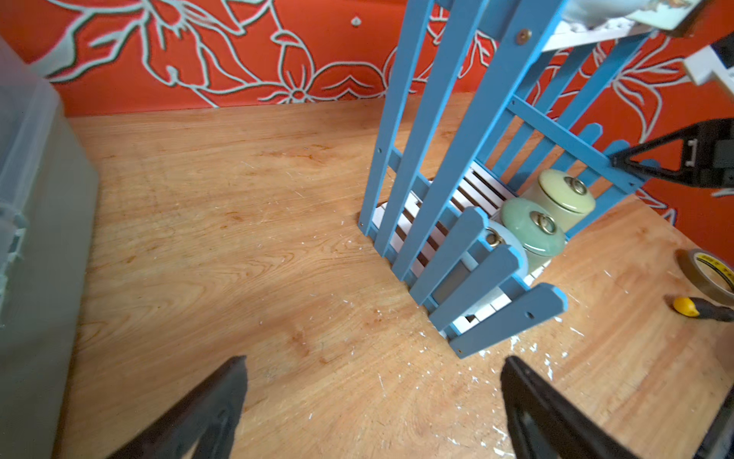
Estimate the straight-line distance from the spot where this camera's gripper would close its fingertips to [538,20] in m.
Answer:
0.171

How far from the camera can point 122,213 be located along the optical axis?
12.42 inches

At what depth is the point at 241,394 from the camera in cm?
9.3

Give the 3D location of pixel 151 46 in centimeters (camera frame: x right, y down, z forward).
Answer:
(-33.4, -24.9, 38.9)

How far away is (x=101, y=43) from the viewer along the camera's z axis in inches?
14.28

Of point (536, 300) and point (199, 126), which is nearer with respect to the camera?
point (536, 300)

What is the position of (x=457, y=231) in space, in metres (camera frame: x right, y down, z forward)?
(0.075, 0.008, 0.223)

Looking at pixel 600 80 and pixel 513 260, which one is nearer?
pixel 513 260

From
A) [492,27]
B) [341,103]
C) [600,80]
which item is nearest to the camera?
[492,27]

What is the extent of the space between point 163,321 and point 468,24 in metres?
0.354

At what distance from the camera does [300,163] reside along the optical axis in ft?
1.409

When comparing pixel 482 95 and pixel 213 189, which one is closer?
pixel 482 95

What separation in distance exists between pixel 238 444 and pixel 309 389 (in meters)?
0.067

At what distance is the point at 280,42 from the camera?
46.2 centimetres

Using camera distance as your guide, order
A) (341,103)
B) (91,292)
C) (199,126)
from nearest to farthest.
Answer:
1. (91,292)
2. (199,126)
3. (341,103)

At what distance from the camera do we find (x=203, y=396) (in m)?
0.073

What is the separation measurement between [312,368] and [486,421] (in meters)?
0.188

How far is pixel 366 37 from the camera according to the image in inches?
20.49

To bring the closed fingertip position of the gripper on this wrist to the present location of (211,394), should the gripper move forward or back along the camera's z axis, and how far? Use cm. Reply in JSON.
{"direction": "back", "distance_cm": 2.0}

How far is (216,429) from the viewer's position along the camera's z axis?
82 mm

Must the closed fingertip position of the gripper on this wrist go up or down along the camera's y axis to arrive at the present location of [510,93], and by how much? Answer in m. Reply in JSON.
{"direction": "up", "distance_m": 0.122}

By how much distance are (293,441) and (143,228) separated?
11.14 inches

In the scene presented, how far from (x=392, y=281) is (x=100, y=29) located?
515 millimetres

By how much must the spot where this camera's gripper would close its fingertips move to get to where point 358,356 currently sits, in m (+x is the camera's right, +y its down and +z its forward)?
(-0.014, 0.086, 0.183)

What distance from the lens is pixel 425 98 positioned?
0.652 feet

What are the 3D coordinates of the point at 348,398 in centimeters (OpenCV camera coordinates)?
(-2.3, 16.3, 25.4)

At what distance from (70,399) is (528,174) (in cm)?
60.7
